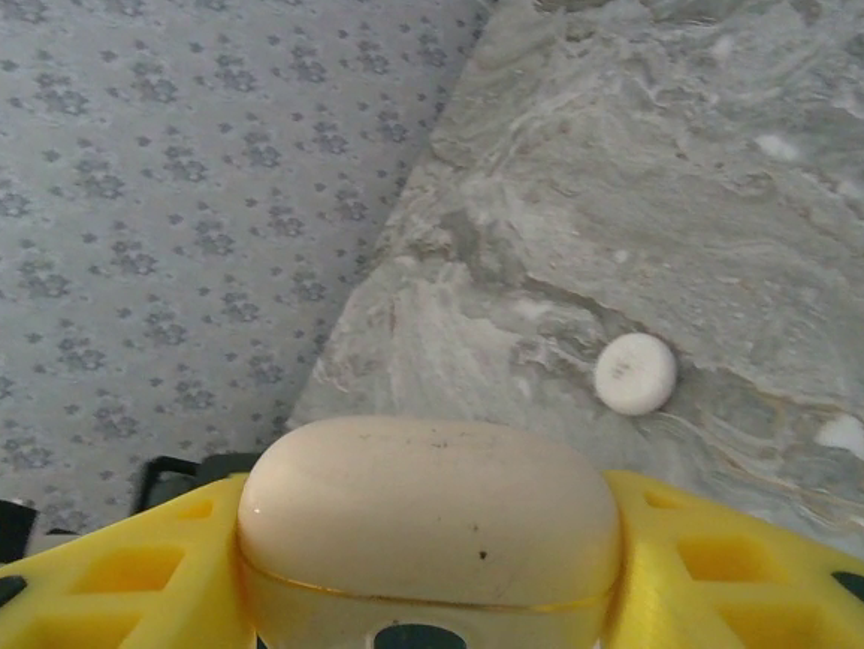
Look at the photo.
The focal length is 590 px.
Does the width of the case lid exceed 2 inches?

no

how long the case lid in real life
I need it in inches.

2 inches or so.

